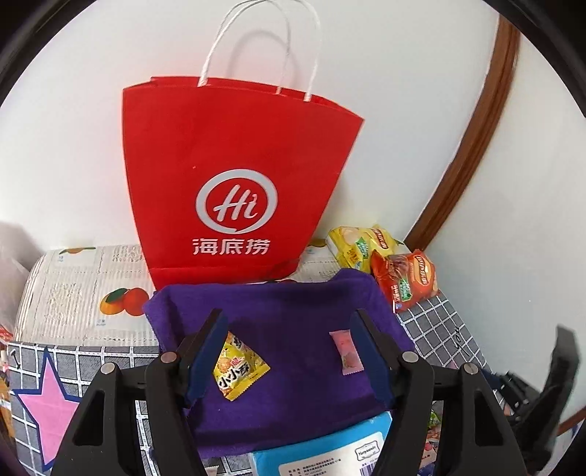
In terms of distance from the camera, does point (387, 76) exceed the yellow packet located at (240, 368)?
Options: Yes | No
Yes
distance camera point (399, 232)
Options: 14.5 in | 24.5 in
24.5 in
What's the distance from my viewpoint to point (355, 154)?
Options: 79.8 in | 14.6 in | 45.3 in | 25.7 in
14.6 in
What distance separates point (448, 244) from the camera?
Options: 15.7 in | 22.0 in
22.0 in
